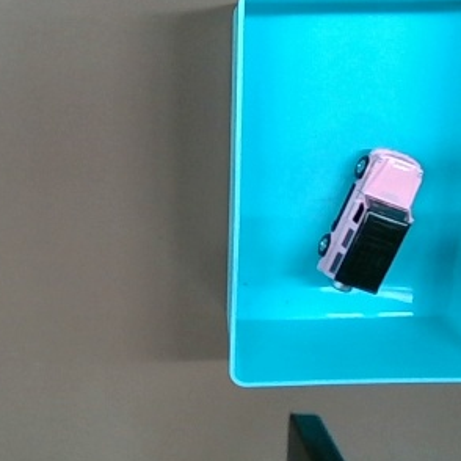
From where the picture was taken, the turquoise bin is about fifty-one centimetres away.
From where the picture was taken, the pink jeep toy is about forty-nine centimetres away.
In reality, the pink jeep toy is five centimetres wide.
